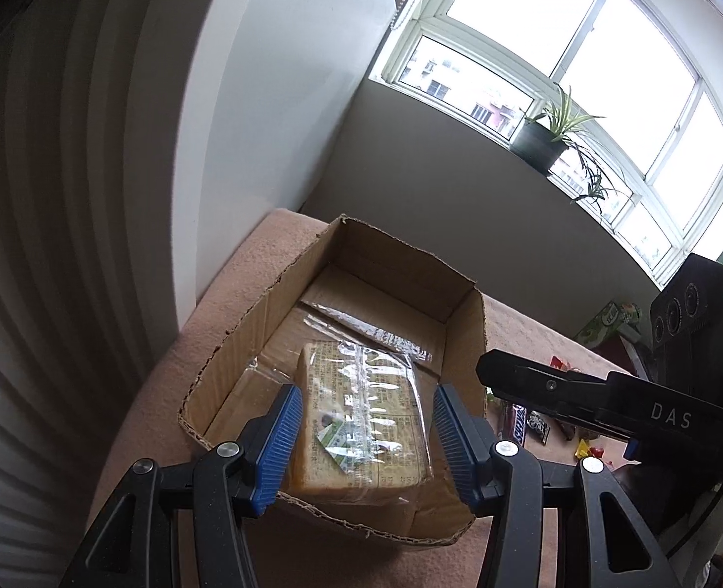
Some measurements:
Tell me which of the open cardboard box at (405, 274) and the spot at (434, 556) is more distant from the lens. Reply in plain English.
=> When the open cardboard box at (405, 274) and the spot at (434, 556) are compared by camera distance, the farther is the open cardboard box at (405, 274).
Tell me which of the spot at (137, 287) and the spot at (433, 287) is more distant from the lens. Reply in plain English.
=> When the spot at (137, 287) and the spot at (433, 287) are compared by camera distance, the farther is the spot at (433, 287).
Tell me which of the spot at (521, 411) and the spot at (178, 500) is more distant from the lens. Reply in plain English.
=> When the spot at (521, 411) and the spot at (178, 500) are compared by camera distance, the farther is the spot at (521, 411).
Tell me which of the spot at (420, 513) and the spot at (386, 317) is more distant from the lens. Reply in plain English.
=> When the spot at (420, 513) and the spot at (386, 317) are compared by camera distance, the farther is the spot at (386, 317).
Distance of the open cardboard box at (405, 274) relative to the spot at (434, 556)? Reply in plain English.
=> distance from the spot at (434, 556) to the open cardboard box at (405, 274) is roughly 27.0 cm
